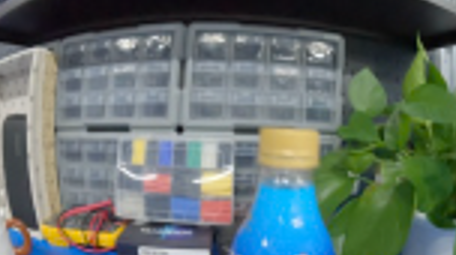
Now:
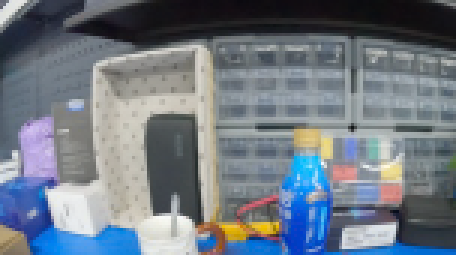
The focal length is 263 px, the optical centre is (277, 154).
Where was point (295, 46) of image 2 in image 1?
[126, 40]
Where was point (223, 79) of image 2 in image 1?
[65, 79]
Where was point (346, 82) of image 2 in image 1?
[172, 76]
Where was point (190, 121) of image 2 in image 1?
[24, 121]
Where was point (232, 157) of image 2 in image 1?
[70, 160]
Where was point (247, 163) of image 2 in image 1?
[80, 167]
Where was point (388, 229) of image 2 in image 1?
out of view
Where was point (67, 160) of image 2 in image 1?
out of view
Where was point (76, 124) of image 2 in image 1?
out of view
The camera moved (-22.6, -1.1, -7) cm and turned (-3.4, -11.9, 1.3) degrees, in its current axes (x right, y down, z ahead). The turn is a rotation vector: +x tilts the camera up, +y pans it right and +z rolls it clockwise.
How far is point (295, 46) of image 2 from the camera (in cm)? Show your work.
In image 1: (126, 40)
Lens distortion: too large to triangulate
Depth ≈ 48.2 cm
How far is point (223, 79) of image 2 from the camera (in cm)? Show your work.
In image 1: (65, 79)
Lens distortion: too large to triangulate
Depth ≈ 50.2 cm
